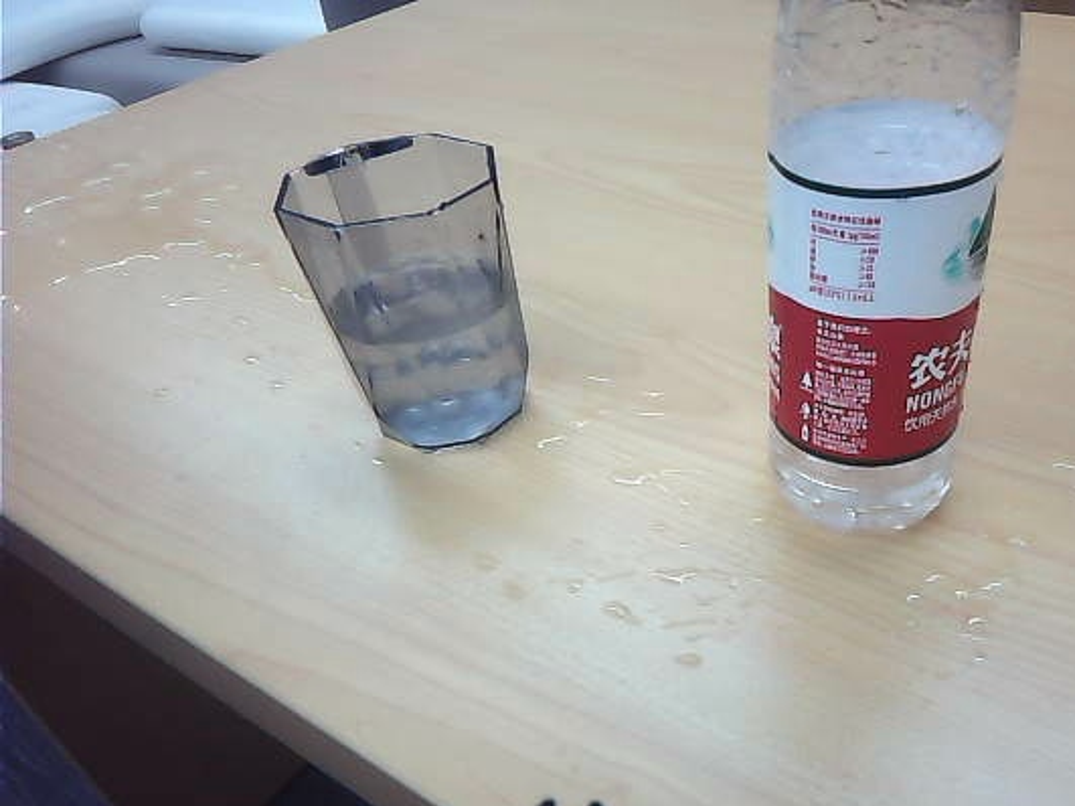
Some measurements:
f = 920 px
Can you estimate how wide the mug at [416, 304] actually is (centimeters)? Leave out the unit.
7.1
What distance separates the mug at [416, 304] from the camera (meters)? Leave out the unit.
0.332
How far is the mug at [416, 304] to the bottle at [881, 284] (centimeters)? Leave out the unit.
17.1
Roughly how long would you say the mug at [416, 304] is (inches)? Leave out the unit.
4.8
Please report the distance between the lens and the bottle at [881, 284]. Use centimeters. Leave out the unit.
24.5
